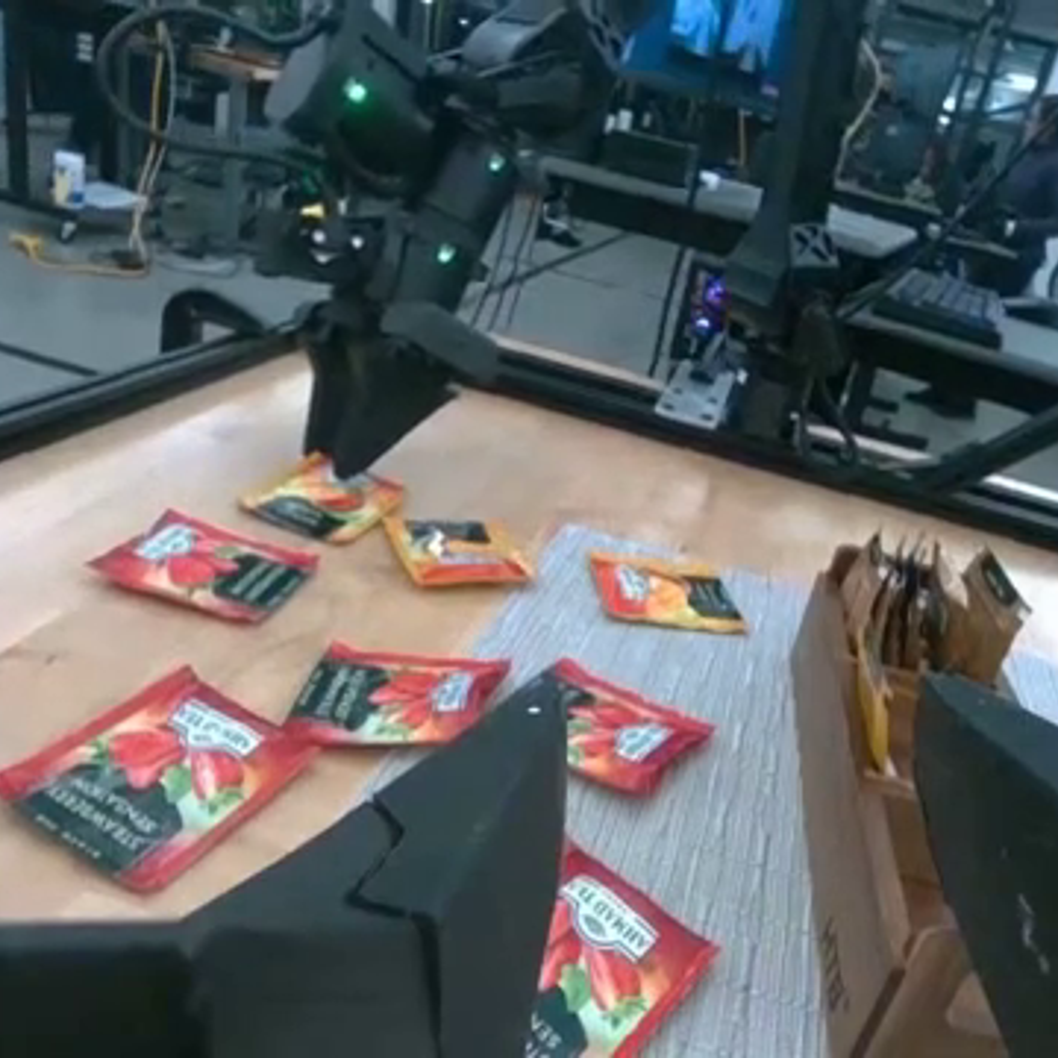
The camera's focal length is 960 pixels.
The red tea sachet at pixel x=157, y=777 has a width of 6.8 centimeters.
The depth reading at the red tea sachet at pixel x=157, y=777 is 29.0 centimeters.
